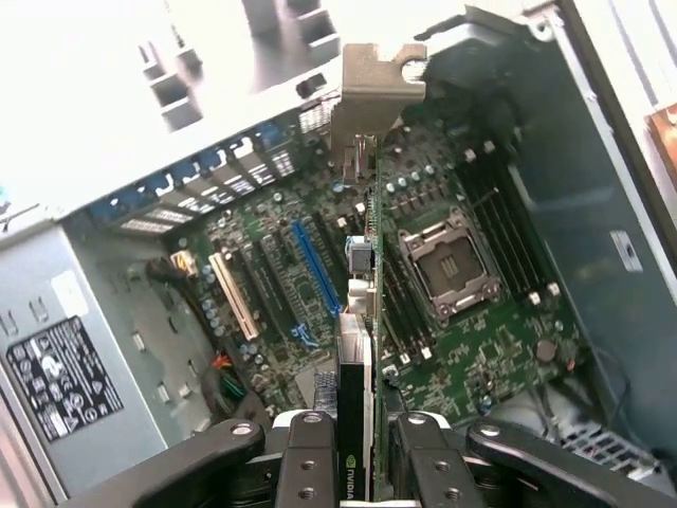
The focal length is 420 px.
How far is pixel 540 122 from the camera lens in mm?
320

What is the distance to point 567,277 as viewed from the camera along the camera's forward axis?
1.267 feet

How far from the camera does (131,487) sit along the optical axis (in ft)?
0.250

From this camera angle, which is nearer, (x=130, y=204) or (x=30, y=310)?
(x=30, y=310)

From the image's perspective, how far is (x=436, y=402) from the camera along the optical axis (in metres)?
0.401

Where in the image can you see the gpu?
(357, 361)

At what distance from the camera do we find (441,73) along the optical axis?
1.097 feet

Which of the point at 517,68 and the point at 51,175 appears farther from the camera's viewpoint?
the point at 51,175

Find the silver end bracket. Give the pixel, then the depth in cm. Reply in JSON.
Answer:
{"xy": [376, 79], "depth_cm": 11.2}

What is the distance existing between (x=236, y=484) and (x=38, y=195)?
9.51 inches

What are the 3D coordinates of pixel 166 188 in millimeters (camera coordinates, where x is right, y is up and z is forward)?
(-117, 48, 285)

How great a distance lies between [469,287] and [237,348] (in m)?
0.227

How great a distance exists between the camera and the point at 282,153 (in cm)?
31.2

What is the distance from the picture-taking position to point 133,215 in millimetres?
292

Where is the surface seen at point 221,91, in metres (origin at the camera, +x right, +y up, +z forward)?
(-0.115, 0.166, 0.411)

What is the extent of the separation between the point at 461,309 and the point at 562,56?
22.8 cm

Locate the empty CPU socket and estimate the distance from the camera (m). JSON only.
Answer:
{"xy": [450, 259], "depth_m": 0.399}

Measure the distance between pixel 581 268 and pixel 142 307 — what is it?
360mm

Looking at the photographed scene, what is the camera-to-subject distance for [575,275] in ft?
1.217

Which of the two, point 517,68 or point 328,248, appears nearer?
point 517,68
